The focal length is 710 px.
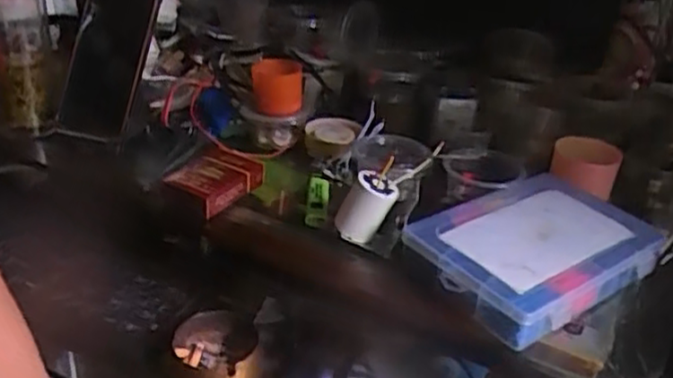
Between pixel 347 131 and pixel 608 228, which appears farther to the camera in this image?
pixel 347 131

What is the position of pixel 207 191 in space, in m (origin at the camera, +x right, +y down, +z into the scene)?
(-0.118, 0.002, 0.652)

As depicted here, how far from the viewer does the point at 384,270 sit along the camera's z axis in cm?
61.1

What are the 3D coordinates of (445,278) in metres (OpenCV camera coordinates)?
(0.085, 0.069, 0.553)

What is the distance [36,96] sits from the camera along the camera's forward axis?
0.782 meters

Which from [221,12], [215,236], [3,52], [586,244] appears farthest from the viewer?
[221,12]

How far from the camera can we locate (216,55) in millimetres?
857

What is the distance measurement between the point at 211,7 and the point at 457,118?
363 millimetres

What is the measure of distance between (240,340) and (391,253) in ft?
0.576

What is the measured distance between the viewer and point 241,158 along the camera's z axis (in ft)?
2.344

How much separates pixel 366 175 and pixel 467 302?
0.141 metres

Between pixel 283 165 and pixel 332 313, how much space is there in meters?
0.175

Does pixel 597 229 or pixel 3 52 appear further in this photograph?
pixel 3 52

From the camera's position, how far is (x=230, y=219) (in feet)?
2.119

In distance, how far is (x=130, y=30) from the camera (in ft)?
2.790

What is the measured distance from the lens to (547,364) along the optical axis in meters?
0.515

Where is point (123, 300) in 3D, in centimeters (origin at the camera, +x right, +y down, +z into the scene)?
(-21.4, 11.2, 71.3)

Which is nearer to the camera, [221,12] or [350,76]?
[350,76]

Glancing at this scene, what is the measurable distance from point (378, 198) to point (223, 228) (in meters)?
0.144

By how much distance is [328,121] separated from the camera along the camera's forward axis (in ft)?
2.560

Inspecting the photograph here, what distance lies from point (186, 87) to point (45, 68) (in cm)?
15.3

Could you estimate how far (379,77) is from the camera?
30.15 inches

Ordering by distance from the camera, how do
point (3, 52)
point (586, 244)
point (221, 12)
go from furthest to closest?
point (221, 12), point (3, 52), point (586, 244)
